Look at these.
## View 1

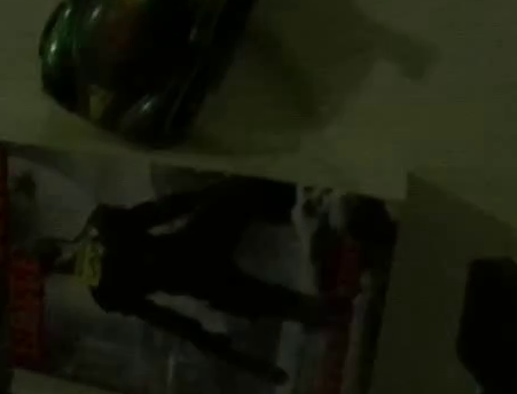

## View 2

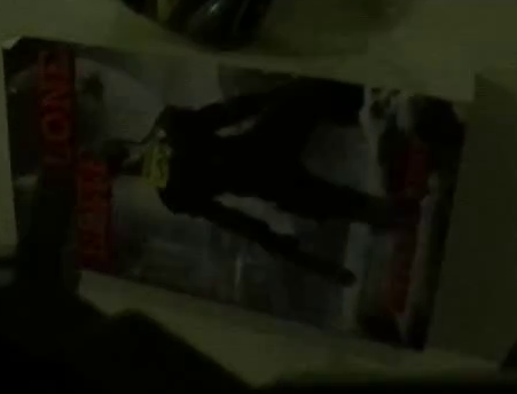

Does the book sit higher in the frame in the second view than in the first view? yes
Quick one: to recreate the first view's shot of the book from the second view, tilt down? no
